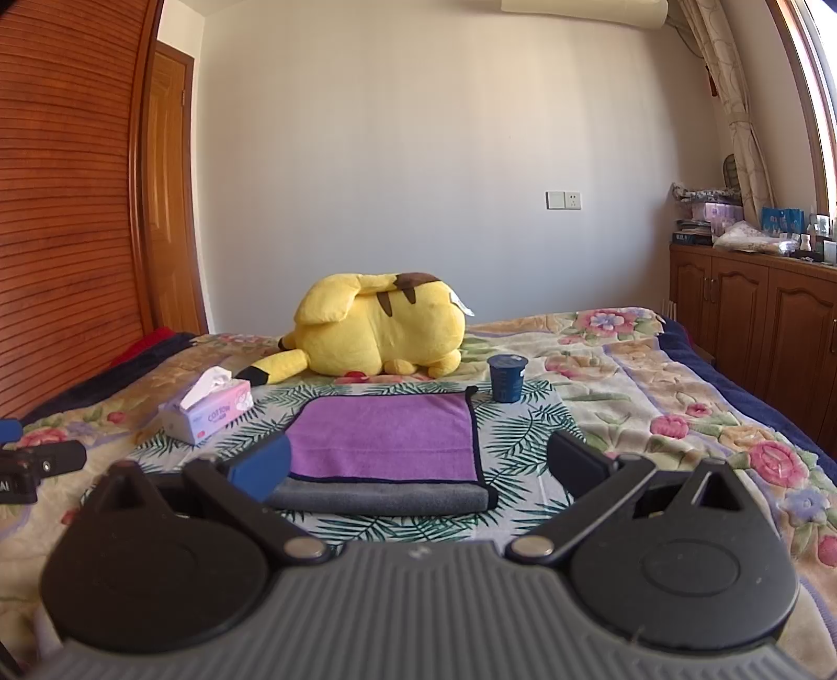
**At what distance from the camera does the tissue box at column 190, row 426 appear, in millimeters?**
495 mm

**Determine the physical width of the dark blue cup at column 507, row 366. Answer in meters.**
0.05 m

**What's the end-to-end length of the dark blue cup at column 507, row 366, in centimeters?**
8 cm

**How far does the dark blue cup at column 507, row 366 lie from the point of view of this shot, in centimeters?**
60 cm

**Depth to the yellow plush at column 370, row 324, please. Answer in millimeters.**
819 mm

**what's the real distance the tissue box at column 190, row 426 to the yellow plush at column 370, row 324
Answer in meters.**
0.43 m

